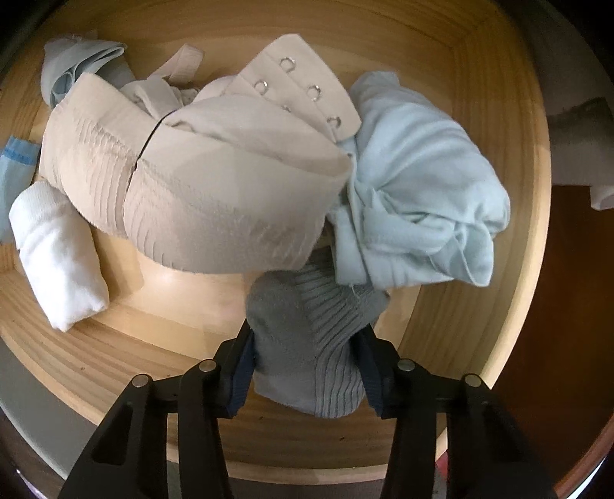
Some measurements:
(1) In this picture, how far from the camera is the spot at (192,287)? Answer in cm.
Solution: 16.6 cm
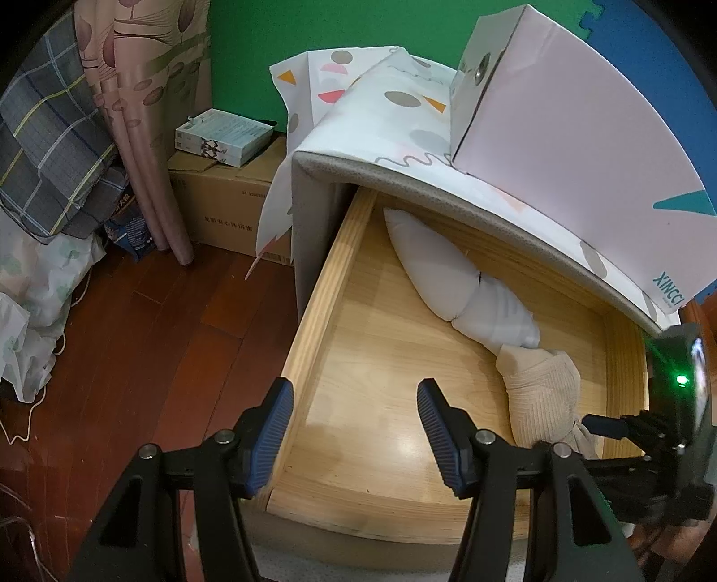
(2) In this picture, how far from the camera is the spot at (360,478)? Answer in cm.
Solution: 18.6 cm
